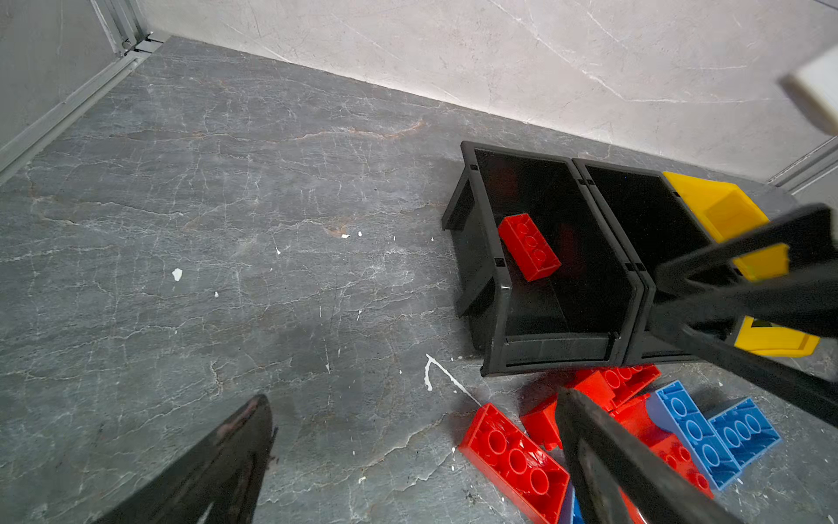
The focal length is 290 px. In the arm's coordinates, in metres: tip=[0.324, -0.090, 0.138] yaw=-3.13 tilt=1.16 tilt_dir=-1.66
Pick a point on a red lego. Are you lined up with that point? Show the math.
Red lego: pixel (507, 457)
Where the gripper would land, going straight down: (372, 463)
Offset right in the image ≈ 0.084 m
Offset up in the image ≈ 0.002 m
Image right, in the arm's axes = (cos(yaw), sin(yaw)) = (cos(-3.13), sin(-3.13)) = (-1.000, -0.012)
Image up, in the arm's axes = (-sin(yaw), cos(yaw)) = (0.012, -1.000)
Move = offset right · image right + offset up · image up = 0.084 · (-1.000, -0.012) + 0.002 · (0.012, -1.000) = (-0.084, -0.003) m
New position = tip + move = (0.324, -0.090) + (-0.084, -0.003) = (0.240, -0.093) m
Distance to move = √((-0.084)² + (-0.003)²) = 0.084 m
Lined up (within 0.02 m)? 0.084 ≥ 0.02, so no
